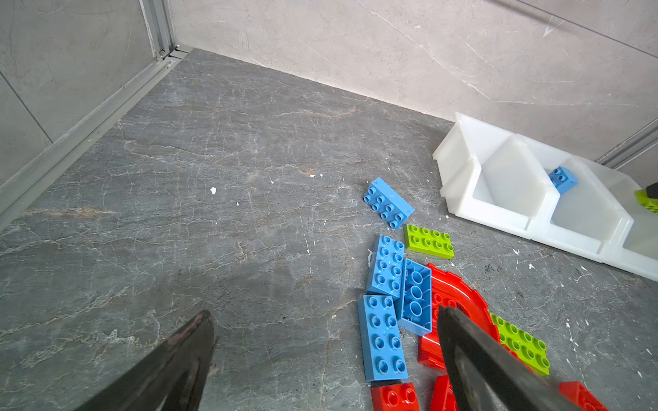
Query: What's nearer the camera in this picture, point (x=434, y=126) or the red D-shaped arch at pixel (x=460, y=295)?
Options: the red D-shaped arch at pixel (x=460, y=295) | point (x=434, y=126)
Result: the red D-shaped arch at pixel (x=460, y=295)
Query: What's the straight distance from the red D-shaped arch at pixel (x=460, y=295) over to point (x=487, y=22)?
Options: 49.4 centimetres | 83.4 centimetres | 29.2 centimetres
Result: 49.4 centimetres
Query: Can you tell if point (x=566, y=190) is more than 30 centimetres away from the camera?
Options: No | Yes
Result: Yes
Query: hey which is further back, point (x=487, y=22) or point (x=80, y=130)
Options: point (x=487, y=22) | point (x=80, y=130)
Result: point (x=487, y=22)
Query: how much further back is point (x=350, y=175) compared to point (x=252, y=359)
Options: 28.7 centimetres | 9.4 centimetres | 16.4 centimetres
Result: 16.4 centimetres
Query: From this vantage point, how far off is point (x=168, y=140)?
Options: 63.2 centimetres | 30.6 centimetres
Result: 30.6 centimetres
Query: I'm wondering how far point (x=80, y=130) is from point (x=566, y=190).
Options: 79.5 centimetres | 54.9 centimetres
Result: 79.5 centimetres
